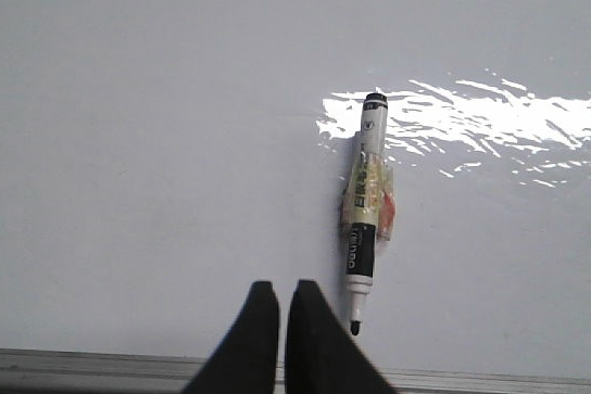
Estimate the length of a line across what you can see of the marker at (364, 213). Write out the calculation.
Actual size ≈ 1.6 cm
Endpoints: (349, 212), (378, 215)
Size in pixels = √((378 − 349)² + (215 − 212)²) = 29 px
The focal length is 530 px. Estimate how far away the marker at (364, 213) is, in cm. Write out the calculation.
Distance from the camera = focal length × actual size / size in pixels = 530 × 1.6 / 29 = 29.2 cm
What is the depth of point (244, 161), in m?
0.326
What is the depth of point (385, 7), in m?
0.374
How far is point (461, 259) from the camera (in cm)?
30.7
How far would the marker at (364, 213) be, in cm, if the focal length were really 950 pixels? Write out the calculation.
Distance from the camera = focal length × actual size / size in pixels = 950 × 1.6 / 29 = 52.4 cm
